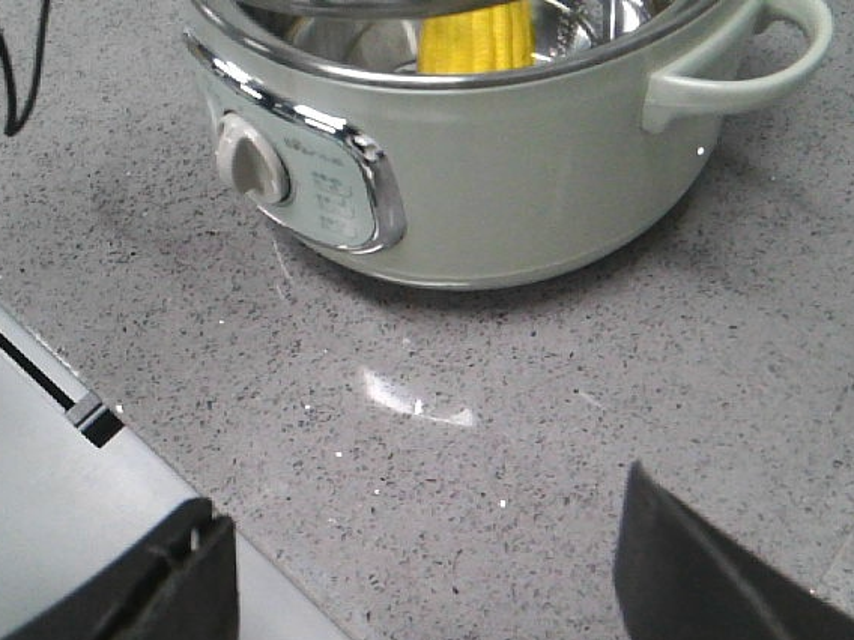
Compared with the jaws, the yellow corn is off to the right.
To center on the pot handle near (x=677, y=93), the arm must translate right.
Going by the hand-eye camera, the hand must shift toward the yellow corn up.
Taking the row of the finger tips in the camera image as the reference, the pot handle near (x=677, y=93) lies above it.
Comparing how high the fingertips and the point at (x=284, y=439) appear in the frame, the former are lower.
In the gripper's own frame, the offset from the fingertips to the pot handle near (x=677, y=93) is 8.7 cm to the right, 6.1 cm up and 16.8 cm forward.
